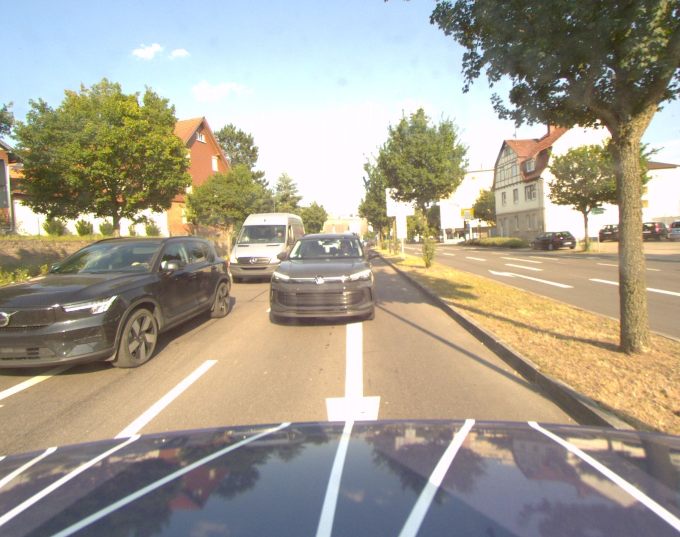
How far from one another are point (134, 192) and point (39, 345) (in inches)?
675

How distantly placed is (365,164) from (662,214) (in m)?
74.0

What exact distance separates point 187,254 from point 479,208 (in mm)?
51000

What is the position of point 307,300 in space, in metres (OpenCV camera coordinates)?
(-0.50, 0.48, 5.70)

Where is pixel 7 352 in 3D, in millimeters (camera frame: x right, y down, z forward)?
(-3282, 817, 3699)

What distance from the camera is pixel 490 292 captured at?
8.88 m

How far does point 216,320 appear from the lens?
6959 mm

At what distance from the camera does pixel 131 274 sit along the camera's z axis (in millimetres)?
6201

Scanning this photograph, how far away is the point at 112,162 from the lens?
47.3 feet

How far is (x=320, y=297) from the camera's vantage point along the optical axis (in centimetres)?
572

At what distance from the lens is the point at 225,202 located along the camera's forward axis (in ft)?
81.8

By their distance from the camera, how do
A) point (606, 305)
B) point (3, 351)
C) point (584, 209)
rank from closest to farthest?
point (3, 351) < point (606, 305) < point (584, 209)

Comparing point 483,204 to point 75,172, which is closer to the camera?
point 75,172

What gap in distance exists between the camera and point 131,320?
14.6ft

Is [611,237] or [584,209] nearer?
[584,209]

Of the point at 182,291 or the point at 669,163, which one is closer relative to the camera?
the point at 182,291

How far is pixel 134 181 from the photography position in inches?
649

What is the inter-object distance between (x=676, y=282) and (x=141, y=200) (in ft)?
68.7

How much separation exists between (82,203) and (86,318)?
13961 millimetres

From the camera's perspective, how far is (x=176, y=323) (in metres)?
5.45

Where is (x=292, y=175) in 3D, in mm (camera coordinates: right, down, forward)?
(-7160, -14231, 53161)

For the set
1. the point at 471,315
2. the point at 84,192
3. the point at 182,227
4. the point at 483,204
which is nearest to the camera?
the point at 471,315

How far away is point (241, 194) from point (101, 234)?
1160 centimetres
